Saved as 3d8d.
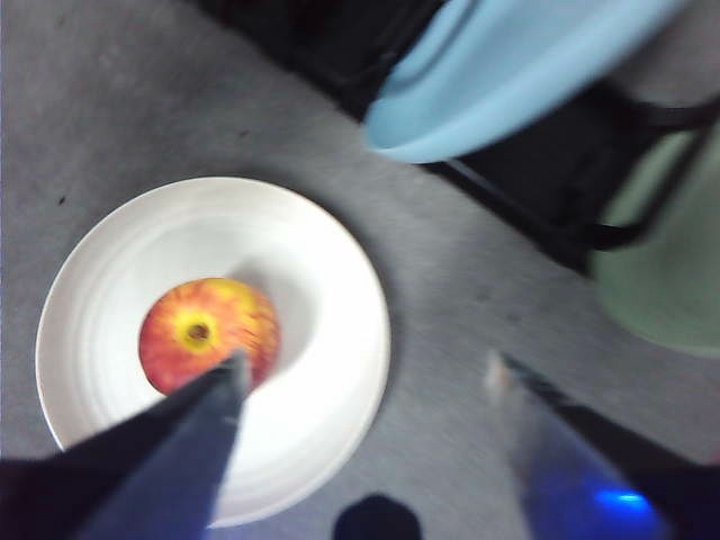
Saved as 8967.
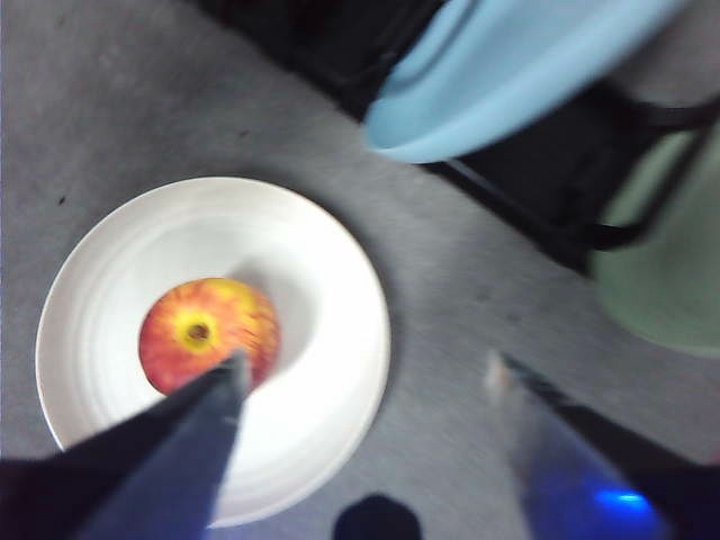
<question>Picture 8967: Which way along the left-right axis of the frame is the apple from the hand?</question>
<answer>left</answer>
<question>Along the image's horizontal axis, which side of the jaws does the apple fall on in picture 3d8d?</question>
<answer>left</answer>
